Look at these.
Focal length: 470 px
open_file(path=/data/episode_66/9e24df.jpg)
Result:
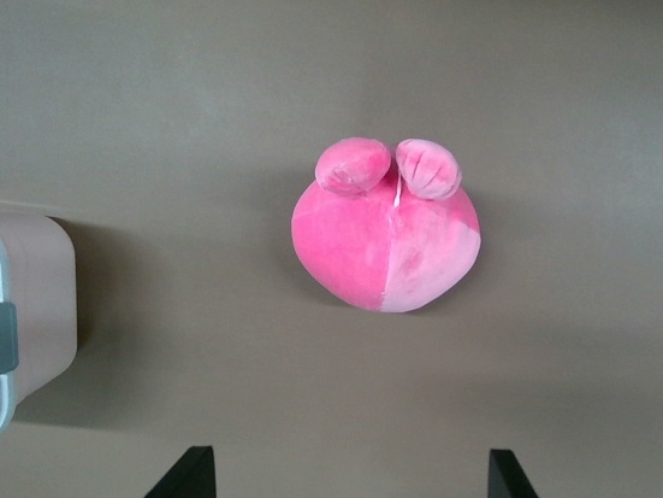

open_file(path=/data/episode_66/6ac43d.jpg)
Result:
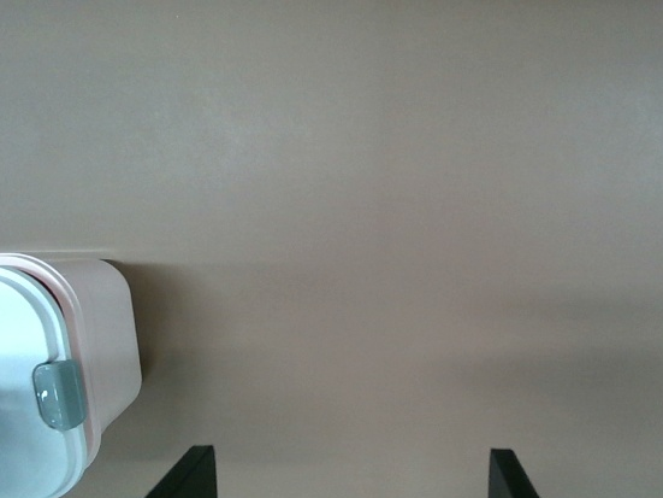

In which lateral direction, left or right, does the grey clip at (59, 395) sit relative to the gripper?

left

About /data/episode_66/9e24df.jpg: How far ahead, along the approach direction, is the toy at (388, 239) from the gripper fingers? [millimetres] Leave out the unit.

238

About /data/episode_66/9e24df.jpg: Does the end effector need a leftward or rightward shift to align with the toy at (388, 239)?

right

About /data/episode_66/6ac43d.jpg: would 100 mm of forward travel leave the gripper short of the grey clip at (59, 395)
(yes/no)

yes

